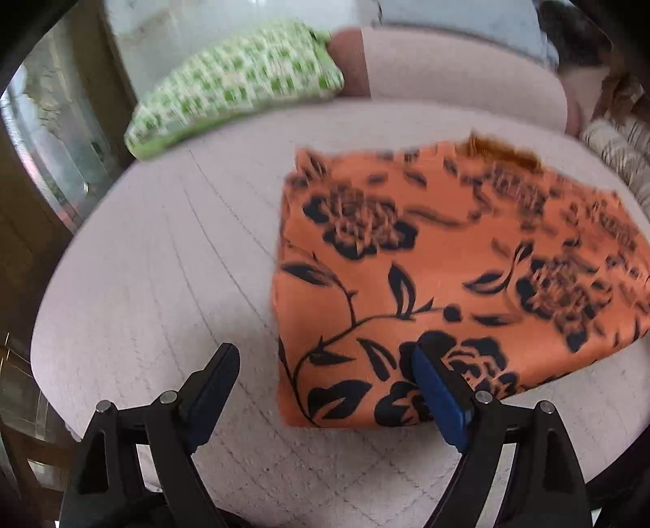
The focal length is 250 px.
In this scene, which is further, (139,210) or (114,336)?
(139,210)

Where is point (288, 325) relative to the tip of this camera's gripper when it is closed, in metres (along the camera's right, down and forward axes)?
(-0.017, -0.011, -0.012)

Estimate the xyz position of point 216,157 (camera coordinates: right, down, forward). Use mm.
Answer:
(-175, -193, 346)

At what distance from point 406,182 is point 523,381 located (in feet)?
0.567

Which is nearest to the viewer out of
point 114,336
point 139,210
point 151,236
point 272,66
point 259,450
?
point 259,450

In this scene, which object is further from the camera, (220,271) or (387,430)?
(220,271)

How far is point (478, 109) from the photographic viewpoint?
0.429m

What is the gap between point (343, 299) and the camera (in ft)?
0.427

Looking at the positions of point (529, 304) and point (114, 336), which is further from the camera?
point (114, 336)

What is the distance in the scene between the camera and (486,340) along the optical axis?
0.104 m

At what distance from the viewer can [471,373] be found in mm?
97

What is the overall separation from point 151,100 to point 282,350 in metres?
0.588

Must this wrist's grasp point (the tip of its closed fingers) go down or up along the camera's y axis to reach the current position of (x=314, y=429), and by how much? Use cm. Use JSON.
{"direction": "down", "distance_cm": 4.7}

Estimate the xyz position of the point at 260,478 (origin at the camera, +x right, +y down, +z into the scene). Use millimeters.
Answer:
(-34, 108, 98)

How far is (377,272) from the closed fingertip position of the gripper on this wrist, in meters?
0.049

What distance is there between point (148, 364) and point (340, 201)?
19.1 cm

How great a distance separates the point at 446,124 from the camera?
0.343m

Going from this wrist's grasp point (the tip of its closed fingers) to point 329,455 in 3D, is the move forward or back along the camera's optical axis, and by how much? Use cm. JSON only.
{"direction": "back", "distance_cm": 2.6}

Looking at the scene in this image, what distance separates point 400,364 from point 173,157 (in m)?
0.542

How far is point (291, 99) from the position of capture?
42.3cm

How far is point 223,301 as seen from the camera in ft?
0.551

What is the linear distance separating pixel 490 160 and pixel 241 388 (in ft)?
1.074

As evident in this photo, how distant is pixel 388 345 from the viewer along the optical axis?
113mm

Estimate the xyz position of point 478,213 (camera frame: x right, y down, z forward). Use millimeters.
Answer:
(122, -49, 164)

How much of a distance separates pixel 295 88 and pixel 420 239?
45.3cm

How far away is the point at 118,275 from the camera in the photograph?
214mm

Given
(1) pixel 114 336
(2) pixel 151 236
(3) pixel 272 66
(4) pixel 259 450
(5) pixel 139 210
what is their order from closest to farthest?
1. (4) pixel 259 450
2. (1) pixel 114 336
3. (2) pixel 151 236
4. (5) pixel 139 210
5. (3) pixel 272 66
